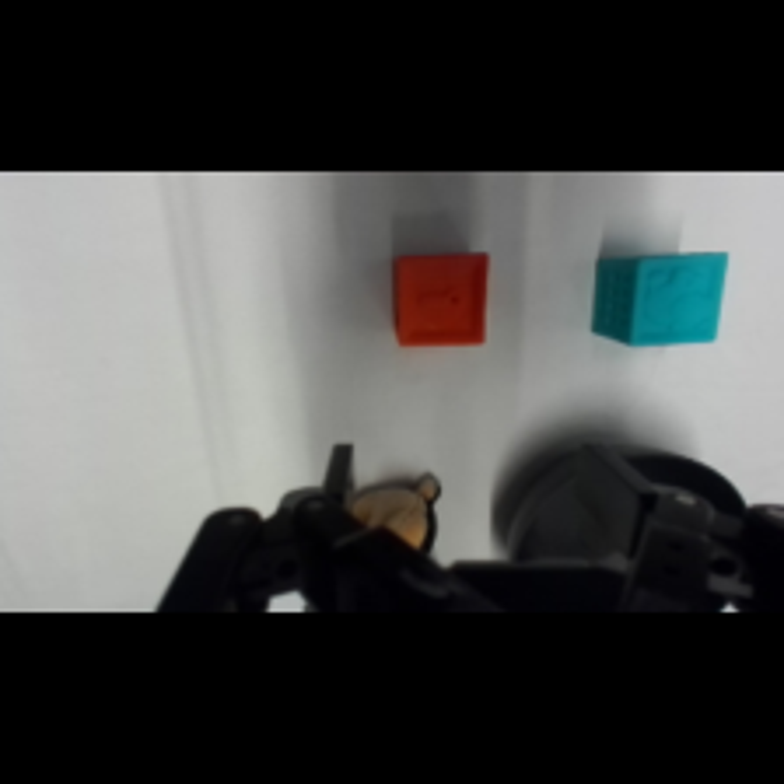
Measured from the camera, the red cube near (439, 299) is 26.8 cm away.
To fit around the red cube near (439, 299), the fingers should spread 5.5 cm.
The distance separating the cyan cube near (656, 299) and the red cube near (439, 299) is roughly 13.8 cm.
